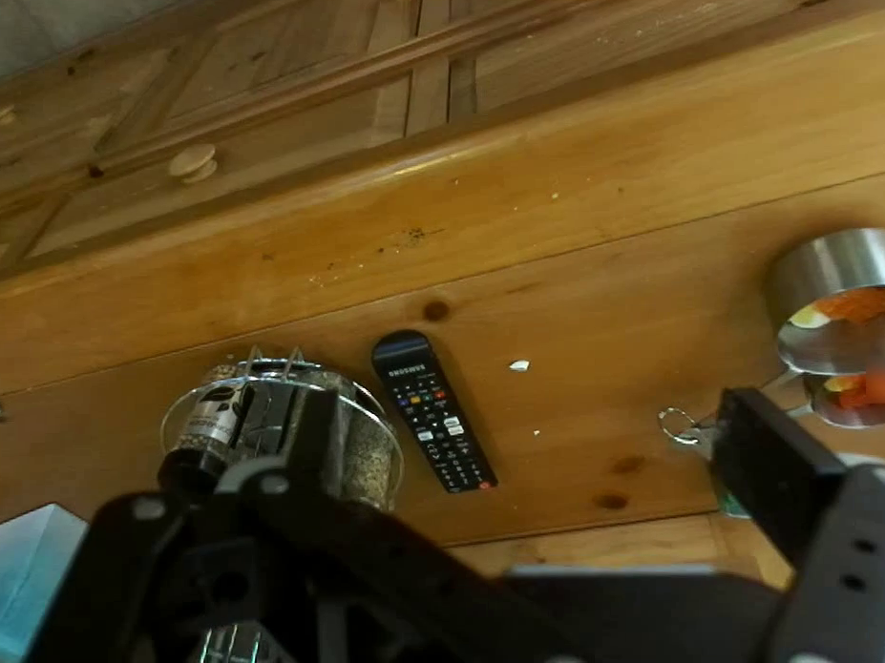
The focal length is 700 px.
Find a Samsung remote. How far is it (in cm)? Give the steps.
Location: (434, 411)
Edges: (407, 426), (459, 401)
Span in pixels = √((459 − 407)² + (426 − 401)²) = 58 px
Physical span ≈ 4.3 cm
Depth = focal length × physical span / span in pixels = 700 × 4.3 / 58 = 51.9 cm
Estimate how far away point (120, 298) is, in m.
0.466
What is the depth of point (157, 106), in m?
0.756
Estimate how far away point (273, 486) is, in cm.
11.4
